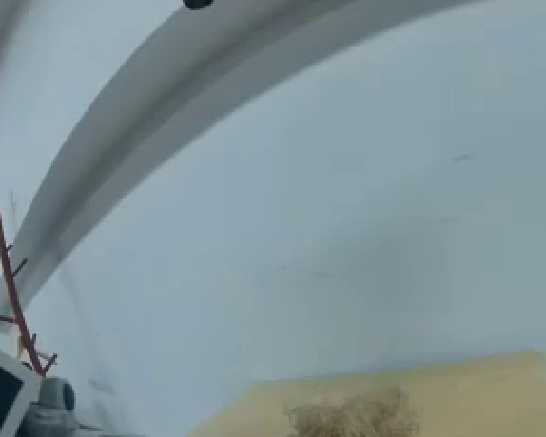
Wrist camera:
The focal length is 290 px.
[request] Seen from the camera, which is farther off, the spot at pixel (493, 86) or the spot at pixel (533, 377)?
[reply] spot at pixel (493, 86)
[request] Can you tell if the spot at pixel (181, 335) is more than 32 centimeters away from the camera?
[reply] Yes.
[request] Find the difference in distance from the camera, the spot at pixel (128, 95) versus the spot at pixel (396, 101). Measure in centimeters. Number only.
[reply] 22.9
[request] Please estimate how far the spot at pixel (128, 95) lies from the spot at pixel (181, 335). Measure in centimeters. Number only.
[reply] 59.6
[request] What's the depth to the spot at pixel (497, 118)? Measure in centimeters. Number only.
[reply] 35.3
